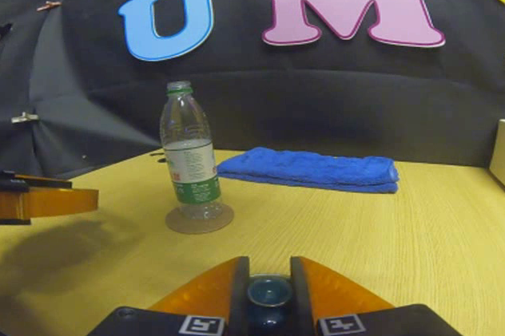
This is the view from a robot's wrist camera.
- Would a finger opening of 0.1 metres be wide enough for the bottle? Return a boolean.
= True
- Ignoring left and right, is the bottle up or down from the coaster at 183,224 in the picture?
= up
